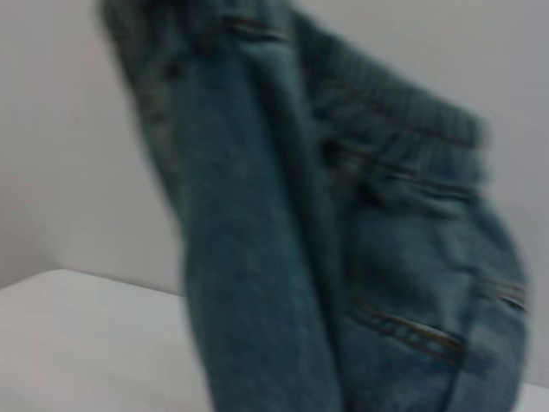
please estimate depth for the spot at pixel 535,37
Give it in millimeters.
Around 278 millimeters.
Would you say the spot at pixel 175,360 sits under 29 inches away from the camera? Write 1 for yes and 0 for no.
1
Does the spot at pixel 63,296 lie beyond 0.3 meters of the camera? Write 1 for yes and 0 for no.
1
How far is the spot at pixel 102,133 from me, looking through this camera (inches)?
Estimated at 18.7 inches.
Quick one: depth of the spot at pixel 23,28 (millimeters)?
That's 459 millimeters.
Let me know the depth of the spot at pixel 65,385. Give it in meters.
Maybe 0.410 meters.
